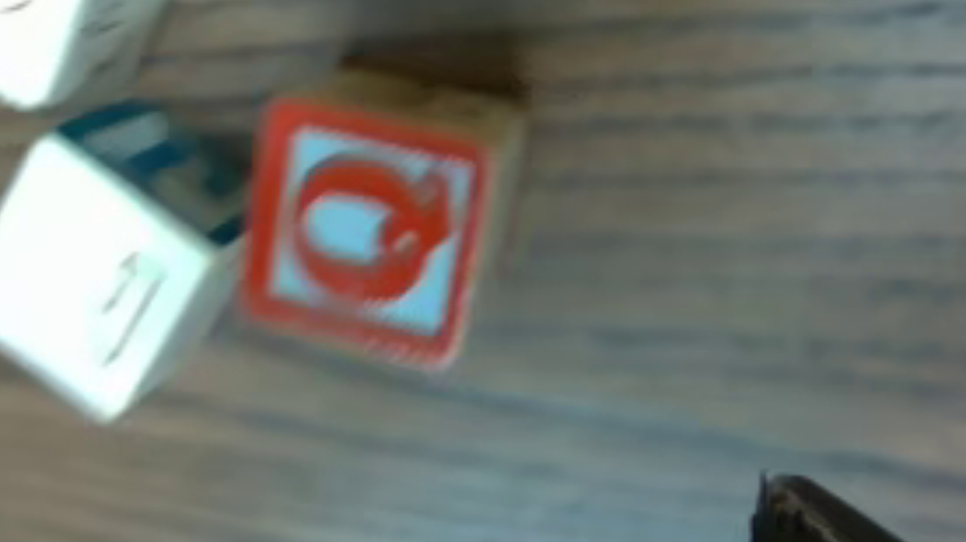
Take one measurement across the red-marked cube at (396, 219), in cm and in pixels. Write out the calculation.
Actual span ≈ 3.1 cm
Edges: (256, 190), (499, 241)
Span in pixels = √((499 − 256)² + (241 − 190)²) = 248 px
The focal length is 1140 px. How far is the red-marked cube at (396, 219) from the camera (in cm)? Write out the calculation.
Distance = focal length × actual span / span in pixels = 1140 × 3.1 / 248 = 14.2 cm
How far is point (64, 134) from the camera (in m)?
0.155
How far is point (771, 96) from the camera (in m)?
0.156
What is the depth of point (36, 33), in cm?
15.1
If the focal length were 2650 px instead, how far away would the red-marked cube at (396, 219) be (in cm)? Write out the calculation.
Distance = focal length × actual span / span in pixels = 2650 × 3.1 / 248 = 33.1 cm
